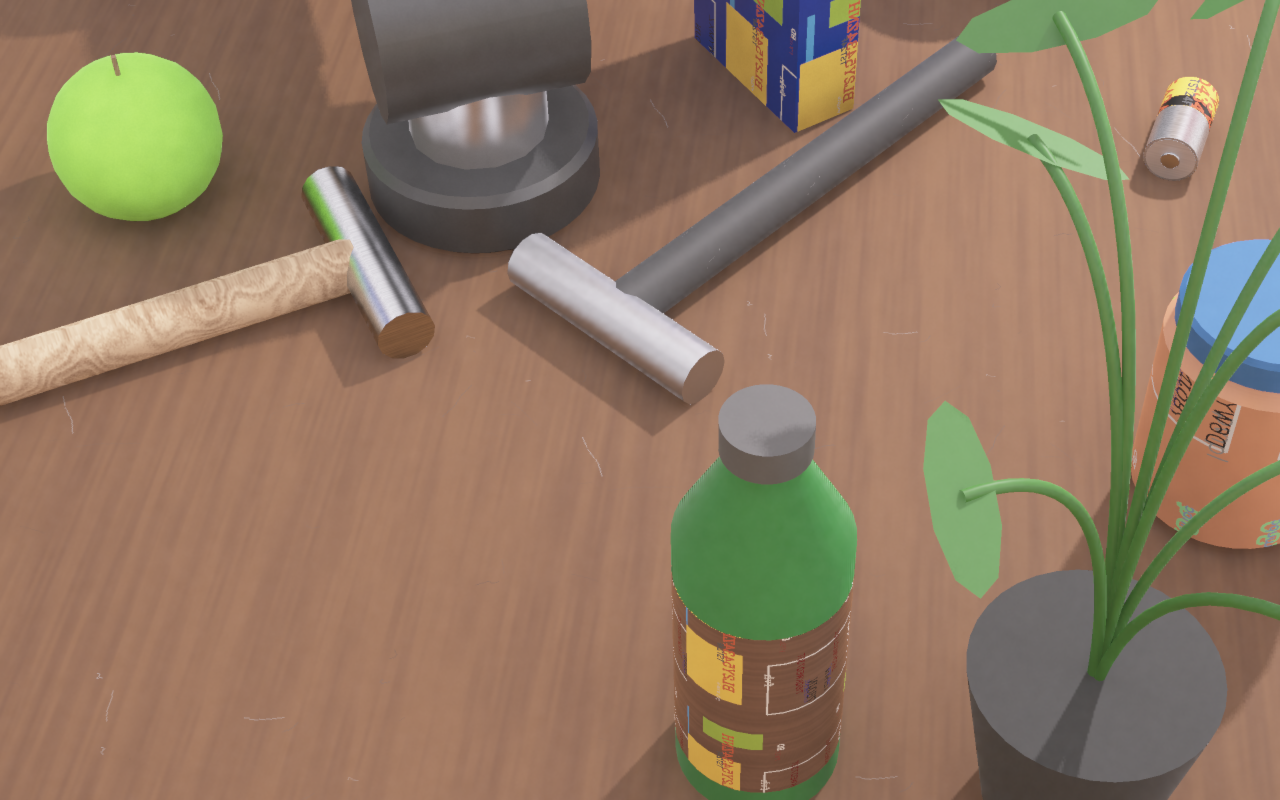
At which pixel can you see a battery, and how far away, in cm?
(1181, 129), 92.3 cm

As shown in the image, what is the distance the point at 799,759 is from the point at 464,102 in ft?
1.138

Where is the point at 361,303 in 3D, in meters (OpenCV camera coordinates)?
(-0.124, -0.043, 0.868)

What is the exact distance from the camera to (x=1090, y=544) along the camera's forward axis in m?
0.590

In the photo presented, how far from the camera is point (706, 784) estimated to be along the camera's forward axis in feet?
2.310

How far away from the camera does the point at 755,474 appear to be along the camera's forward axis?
0.592m

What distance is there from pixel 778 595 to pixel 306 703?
0.730ft

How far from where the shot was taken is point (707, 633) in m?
0.636

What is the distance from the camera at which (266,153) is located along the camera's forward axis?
969mm

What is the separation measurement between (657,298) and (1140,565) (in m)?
0.238

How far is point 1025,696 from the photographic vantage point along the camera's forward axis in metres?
0.645

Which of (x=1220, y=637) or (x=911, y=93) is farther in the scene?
(x=911, y=93)

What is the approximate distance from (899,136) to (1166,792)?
0.400 metres

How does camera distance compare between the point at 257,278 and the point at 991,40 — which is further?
the point at 257,278

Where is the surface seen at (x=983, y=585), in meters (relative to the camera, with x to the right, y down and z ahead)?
(0.094, 0.051, 0.533)

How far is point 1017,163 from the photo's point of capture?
37.35 inches

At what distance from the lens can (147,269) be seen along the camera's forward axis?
914 millimetres

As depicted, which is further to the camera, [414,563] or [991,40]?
[414,563]

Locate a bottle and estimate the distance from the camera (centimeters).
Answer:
(761, 607), 61.5 centimeters
